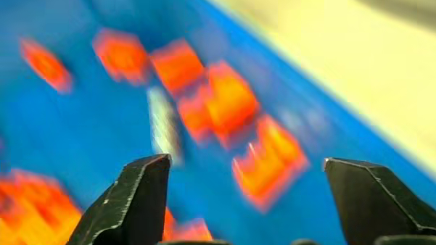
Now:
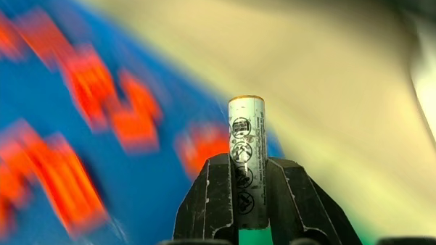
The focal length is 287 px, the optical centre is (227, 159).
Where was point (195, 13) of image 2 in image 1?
[371, 38]
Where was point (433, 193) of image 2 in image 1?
out of view
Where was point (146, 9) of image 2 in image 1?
[309, 30]
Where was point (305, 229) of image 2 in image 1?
on the gripper
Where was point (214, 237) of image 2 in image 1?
on the gripper
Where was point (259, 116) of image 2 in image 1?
moved
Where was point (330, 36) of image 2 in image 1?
out of view
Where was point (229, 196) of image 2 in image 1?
on the gripper
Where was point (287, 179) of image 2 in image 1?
on the gripper
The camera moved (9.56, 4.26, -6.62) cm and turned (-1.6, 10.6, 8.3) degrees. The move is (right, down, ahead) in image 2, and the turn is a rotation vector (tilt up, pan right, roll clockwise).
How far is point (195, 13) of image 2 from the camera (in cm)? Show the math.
In image 1: (371, 38)
Lens distortion: small
Without the rotation = (371, 38) rotated by (1.6, -10.6, -8.3) degrees = (293, 22)
Disparity in x = 293 - 195 = 98 px
Pixels from centre = 293 - 227 = 66 px
Depth = (focal length * move right - pixels from centre * move ahead) / disparity = (287 * 9.56 - 66 * (-6.62)) / 98 = (2743.72 - (-436.92)) / 98 = 3180.64 / 98 = 32.5 cm
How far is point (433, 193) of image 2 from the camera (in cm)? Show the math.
In image 1: out of view, so can't triangulate
Depth ~ 26.7 cm
